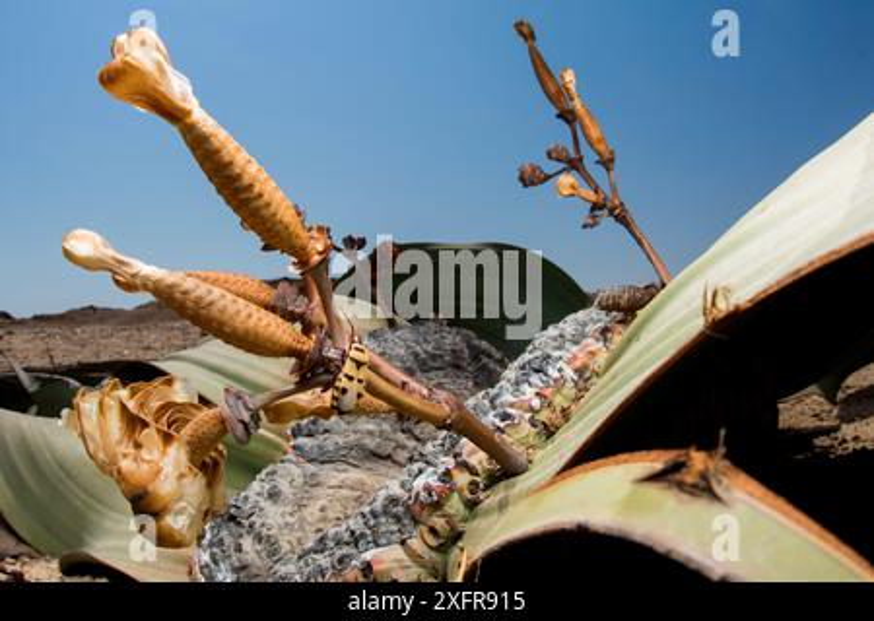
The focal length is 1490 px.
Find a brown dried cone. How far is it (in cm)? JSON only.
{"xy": [191, 299], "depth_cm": 38.2}
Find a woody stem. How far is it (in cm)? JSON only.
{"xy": [449, 422], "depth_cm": 41.7}
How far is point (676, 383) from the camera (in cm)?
38.2
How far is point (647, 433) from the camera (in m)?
0.39
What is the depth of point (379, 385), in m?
0.41
